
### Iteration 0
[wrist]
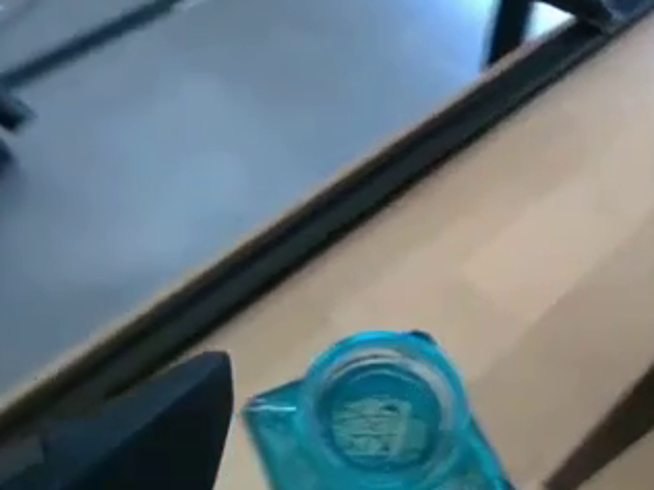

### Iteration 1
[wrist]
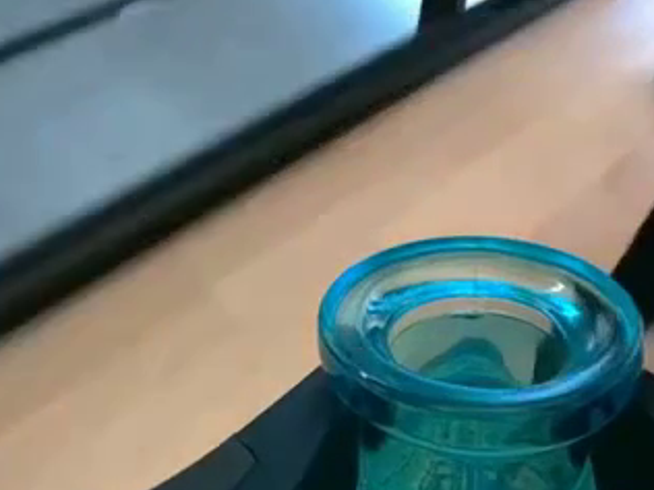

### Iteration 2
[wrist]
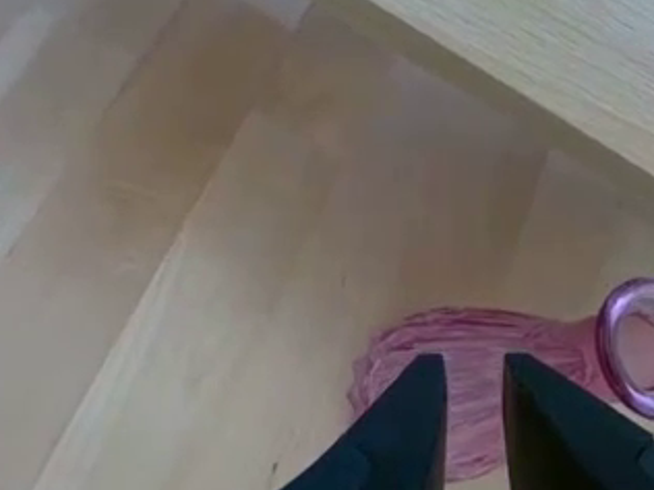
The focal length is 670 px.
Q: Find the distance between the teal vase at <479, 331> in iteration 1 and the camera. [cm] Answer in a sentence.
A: Measured from the camera, the teal vase at <479, 331> in iteration 1 is 10 cm away.
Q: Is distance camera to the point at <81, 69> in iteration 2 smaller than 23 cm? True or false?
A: False
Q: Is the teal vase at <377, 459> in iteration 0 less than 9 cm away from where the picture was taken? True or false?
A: False
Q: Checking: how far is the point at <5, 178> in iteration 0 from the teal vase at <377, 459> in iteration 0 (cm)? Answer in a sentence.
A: The segment joining the point at <5, 178> in iteration 0 and the teal vase at <377, 459> in iteration 0 has a length of 142 cm.
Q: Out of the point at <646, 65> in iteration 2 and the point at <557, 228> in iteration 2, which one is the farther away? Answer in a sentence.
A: Between the point at <646, 65> in iteration 2 and the point at <557, 228> in iteration 2, the one lying at greater depth is the point at <557, 228> in iteration 2.
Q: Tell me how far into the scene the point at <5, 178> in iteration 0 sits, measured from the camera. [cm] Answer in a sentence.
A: The estimated depth of the point at <5, 178> in iteration 0 from the camera is 143 cm.
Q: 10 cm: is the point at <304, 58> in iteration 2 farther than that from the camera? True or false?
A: True
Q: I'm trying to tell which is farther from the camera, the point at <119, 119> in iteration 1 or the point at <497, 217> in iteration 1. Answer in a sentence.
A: As for the point at <119, 119> in iteration 1 and the point at <497, 217> in iteration 1, the farther away is the point at <119, 119> in iteration 1.
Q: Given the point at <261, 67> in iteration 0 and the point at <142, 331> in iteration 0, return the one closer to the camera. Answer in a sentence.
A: When the point at <261, 67> in iteration 0 and the point at <142, 331> in iteration 0 are compared by distance to the camera, the closer is the point at <142, 331> in iteration 0.
